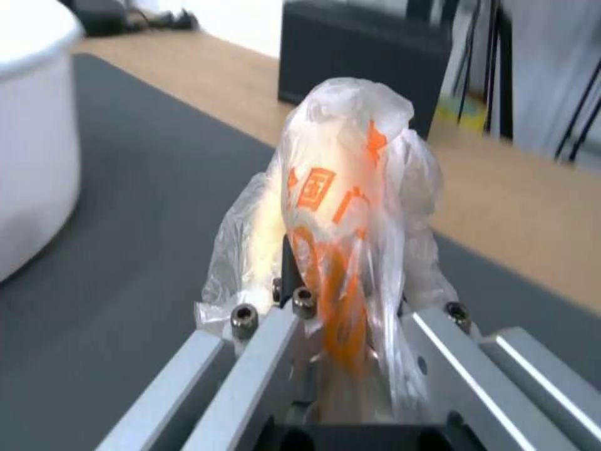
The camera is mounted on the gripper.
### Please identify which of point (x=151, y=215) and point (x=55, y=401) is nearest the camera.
point (x=55, y=401)

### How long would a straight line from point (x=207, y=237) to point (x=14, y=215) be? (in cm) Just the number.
10.9

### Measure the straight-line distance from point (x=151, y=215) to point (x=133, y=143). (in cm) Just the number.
8.2

